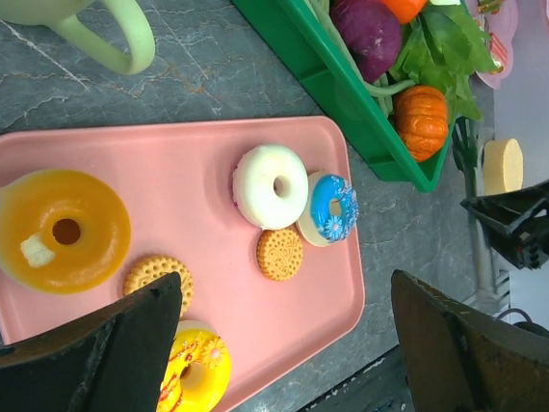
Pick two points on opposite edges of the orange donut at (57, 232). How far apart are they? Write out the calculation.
True span ~ 6.5 cm
Opposite edges: (58, 169), (58, 292)
Apparent span = 292 - 169 = 123 px
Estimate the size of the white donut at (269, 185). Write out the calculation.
True span ~ 6.6 cm
Opposite edges: (268, 144), (273, 229)
Apparent span = sqrt((273 - 268)**2 + (229 - 144)**2) = 85 px
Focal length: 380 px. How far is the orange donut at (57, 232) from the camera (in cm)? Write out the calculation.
Depth = focal length * true span / apparent span = 380 * 6.5 / 123 = 20.1 cm
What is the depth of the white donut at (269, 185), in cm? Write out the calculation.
Depth = focal length * true span / apparent span = 380 * 6.6 / 85 = 29.5 cm
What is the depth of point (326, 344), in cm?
37.2
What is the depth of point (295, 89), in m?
0.352
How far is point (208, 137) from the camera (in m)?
0.288
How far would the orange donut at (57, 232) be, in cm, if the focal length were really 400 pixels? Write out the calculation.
Depth = focal length * true span / apparent span = 400 * 6.5 / 123 = 21.1 cm
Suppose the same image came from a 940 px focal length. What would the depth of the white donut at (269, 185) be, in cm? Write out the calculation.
Depth = focal length * true span / apparent span = 940 * 6.6 / 85 = 73.0 cm
